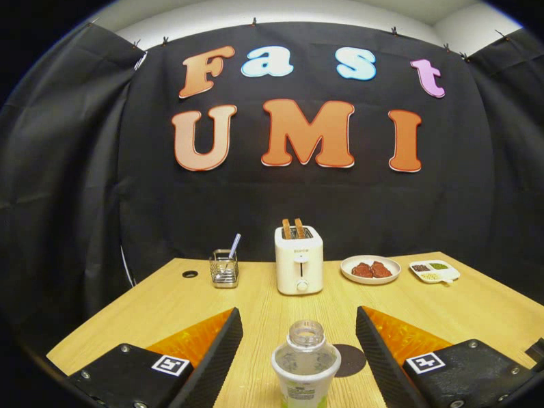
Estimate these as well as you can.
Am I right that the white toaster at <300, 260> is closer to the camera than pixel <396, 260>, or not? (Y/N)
Y
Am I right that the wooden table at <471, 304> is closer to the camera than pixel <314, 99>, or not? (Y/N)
Y
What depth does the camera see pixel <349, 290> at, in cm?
52.9 cm
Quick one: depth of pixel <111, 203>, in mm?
805 mm
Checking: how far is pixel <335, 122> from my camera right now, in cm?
78.0 cm
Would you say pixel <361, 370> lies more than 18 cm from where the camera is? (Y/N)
Y
